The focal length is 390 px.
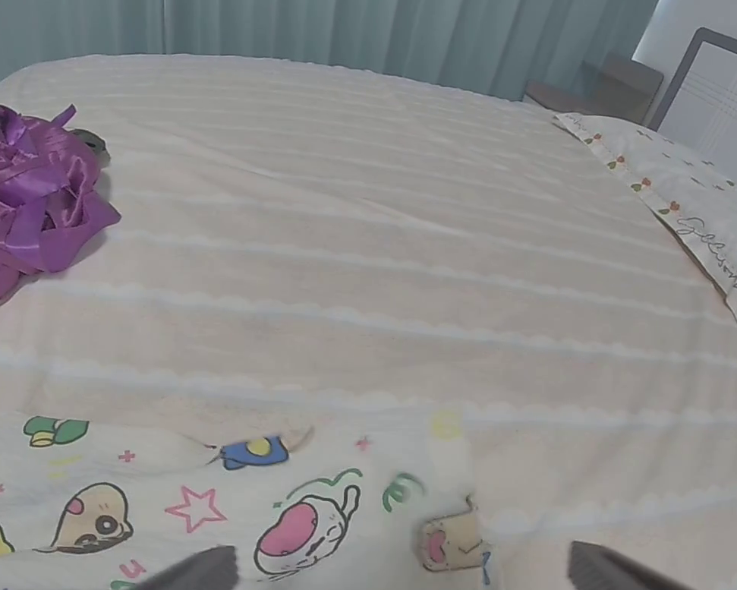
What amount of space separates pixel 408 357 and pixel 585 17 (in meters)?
1.618

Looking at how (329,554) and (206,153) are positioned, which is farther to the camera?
(206,153)

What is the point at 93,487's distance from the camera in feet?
0.499

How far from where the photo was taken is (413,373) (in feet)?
0.897

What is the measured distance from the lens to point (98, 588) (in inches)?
4.42

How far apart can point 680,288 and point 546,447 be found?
15.42 inches

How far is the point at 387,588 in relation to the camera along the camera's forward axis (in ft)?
0.432

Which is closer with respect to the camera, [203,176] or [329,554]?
[329,554]

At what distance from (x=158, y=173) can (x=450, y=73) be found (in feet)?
3.957

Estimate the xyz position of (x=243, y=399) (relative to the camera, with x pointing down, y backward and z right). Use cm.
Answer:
(6.4, -23.8, -8.0)

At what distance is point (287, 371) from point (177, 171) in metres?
0.325

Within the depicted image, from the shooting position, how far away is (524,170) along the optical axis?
63.5 centimetres

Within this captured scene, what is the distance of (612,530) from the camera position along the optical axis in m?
0.199

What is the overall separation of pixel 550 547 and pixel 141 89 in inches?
37.45

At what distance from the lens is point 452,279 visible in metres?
0.365

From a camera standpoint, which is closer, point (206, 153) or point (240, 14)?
point (206, 153)

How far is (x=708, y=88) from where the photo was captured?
86.0 centimetres

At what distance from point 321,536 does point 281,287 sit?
8.21 inches

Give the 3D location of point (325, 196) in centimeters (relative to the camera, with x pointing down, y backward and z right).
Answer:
(-11.1, -44.4, -4.8)

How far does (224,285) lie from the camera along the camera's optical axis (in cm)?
31.3

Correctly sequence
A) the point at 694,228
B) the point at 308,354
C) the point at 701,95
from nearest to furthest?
the point at 308,354 → the point at 694,228 → the point at 701,95

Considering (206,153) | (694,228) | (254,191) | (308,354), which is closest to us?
(308,354)

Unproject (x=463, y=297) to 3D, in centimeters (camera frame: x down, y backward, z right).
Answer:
(0.1, -34.8, 8.5)
